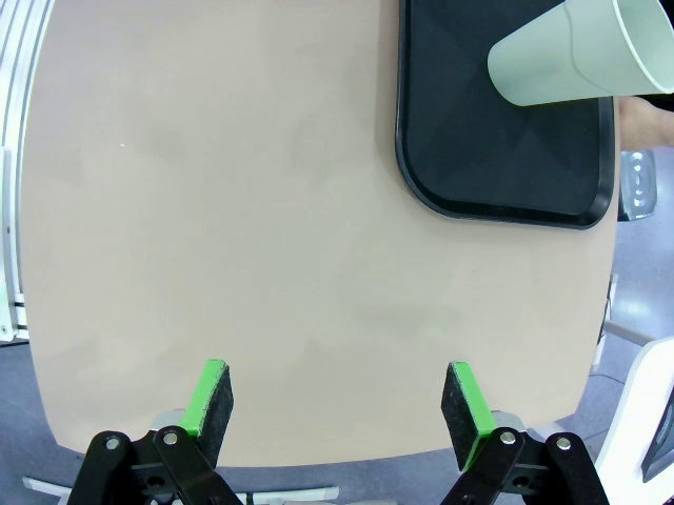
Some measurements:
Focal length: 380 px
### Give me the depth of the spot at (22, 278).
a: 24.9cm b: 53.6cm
a: 24.9cm

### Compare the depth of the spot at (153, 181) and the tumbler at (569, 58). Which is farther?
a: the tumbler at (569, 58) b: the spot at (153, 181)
b: the spot at (153, 181)

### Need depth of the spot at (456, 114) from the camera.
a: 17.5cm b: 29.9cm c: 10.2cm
b: 29.9cm

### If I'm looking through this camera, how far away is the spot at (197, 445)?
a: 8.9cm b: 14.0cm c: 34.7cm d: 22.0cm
a: 8.9cm

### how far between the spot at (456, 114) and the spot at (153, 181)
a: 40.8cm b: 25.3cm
b: 25.3cm

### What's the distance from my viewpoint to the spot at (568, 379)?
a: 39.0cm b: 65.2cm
a: 39.0cm

